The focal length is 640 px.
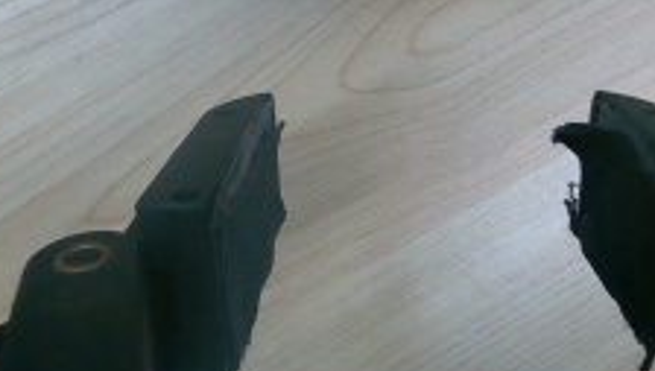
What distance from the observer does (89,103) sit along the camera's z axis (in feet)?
0.57

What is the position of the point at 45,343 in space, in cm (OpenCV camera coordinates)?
(-2.8, 1.5, 6.6)

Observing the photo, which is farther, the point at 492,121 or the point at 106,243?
the point at 492,121

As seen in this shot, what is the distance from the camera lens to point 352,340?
177 millimetres

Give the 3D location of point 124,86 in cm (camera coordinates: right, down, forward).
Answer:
(-5.3, -2.7, 17.4)

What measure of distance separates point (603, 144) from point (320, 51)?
0.09 meters

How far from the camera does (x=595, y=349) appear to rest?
0.586 feet

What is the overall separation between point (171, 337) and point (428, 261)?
0.341 ft

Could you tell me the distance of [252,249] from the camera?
0.10 meters

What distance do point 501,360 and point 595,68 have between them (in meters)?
0.09

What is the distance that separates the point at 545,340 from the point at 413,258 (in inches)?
1.78

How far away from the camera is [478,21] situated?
17.4cm

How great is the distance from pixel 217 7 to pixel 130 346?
0.13m

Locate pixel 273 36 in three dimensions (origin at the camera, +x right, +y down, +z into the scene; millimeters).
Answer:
(-14, -41, 174)

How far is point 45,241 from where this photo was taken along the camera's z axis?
0.17m

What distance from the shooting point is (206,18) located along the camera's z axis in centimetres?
17.3

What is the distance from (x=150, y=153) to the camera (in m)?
0.17

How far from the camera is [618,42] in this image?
0.17m

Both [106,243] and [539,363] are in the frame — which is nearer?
[106,243]

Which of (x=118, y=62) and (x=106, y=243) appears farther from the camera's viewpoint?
(x=118, y=62)
